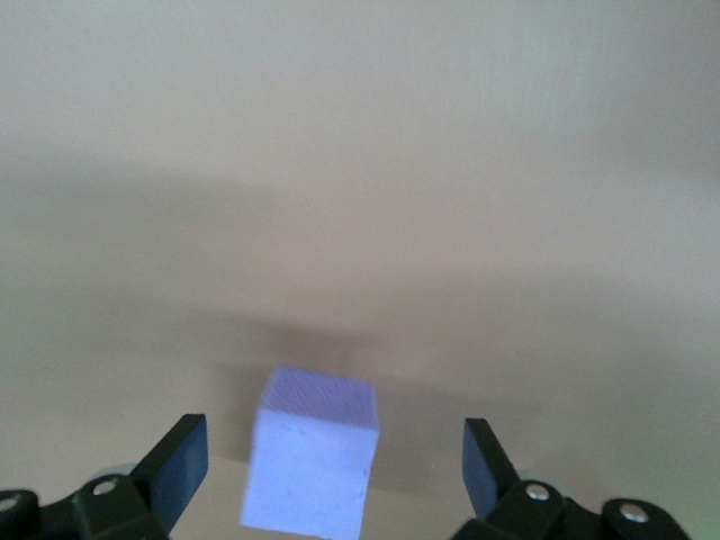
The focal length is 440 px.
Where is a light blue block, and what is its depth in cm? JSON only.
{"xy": [316, 433], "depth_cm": 18.7}
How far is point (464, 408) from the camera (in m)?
0.27
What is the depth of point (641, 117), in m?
0.22
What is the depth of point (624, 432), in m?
0.28
